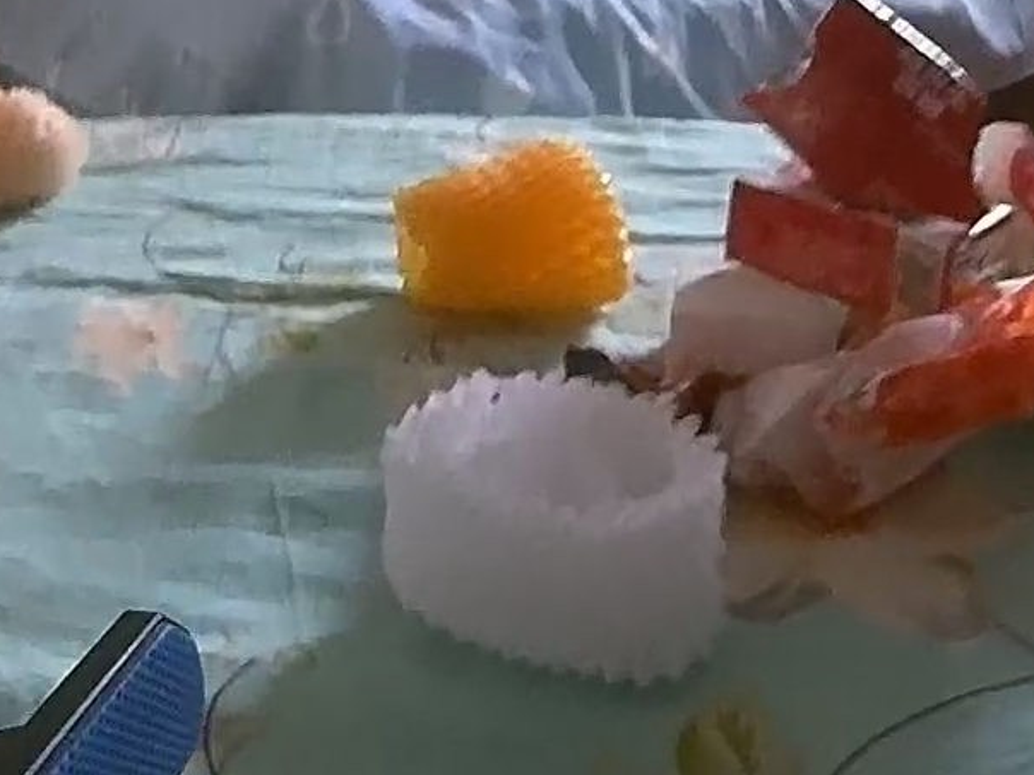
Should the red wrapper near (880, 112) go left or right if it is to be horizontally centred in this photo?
left
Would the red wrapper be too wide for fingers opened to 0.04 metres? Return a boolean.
True
